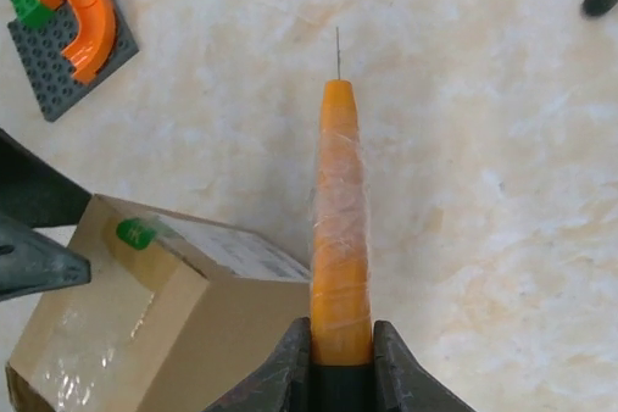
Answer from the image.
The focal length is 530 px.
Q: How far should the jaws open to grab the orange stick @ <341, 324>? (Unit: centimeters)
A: 1.3 centimetres
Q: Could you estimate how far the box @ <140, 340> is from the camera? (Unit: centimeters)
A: 27.8 centimetres
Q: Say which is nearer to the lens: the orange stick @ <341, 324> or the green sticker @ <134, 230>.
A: The orange stick
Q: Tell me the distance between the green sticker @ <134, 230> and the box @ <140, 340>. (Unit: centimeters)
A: 5.9 centimetres
